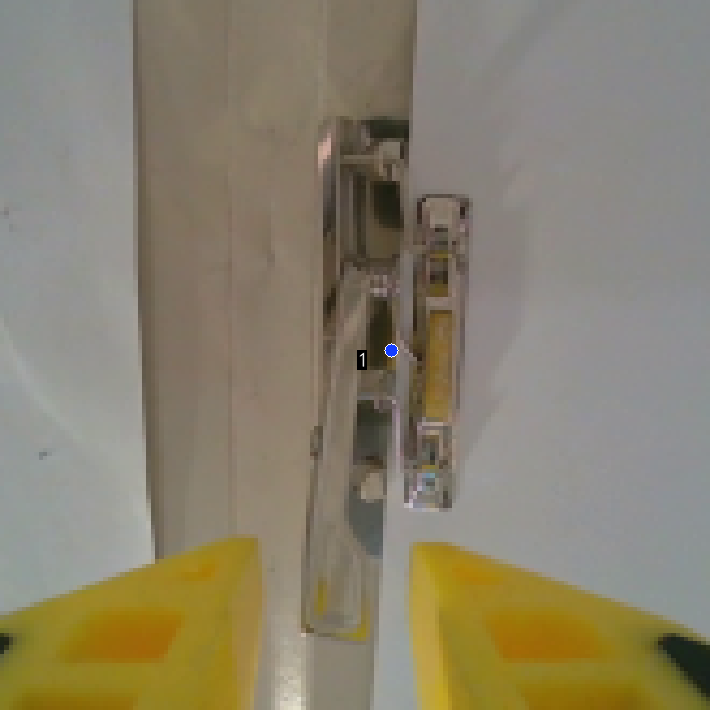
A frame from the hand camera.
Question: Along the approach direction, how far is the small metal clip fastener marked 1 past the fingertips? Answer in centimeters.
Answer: 5.7 cm.

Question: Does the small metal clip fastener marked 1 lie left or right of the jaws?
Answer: Right.

